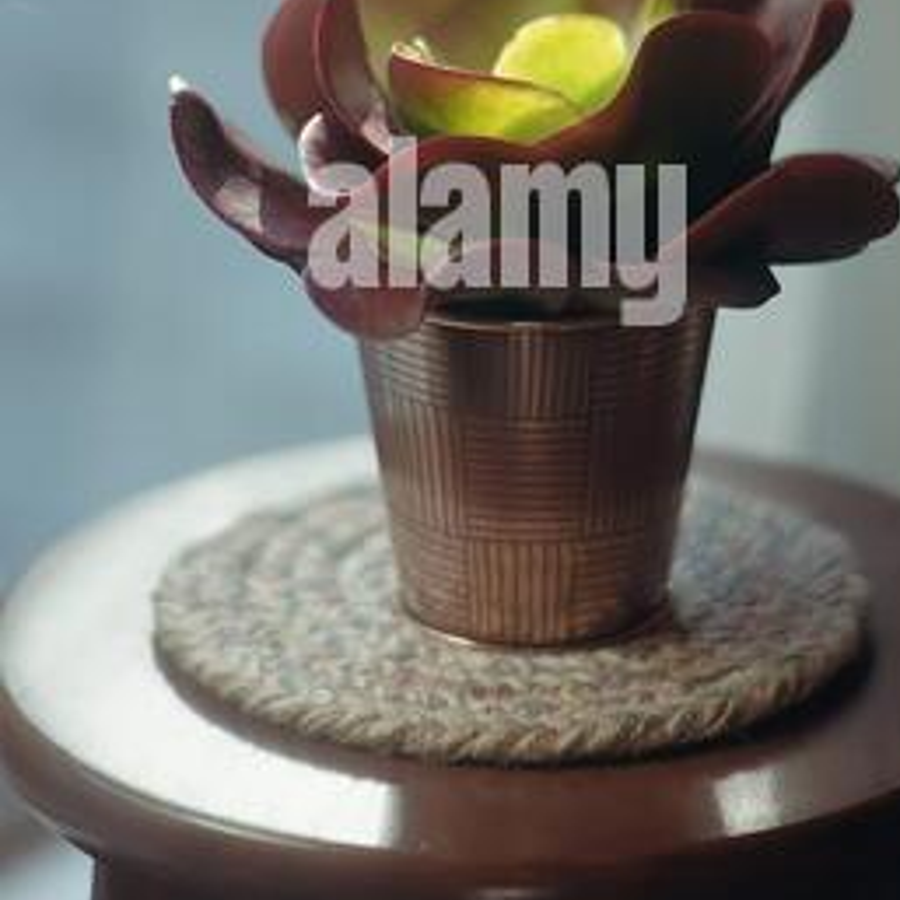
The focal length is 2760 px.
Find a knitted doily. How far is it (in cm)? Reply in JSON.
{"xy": [506, 705], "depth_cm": 74.3}
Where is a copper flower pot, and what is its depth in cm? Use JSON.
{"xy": [534, 471], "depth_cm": 75.6}
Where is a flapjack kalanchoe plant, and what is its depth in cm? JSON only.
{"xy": [544, 365], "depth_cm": 74.3}
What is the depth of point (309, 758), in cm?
73.1
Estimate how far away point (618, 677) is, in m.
0.759
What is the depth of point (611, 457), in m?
0.760
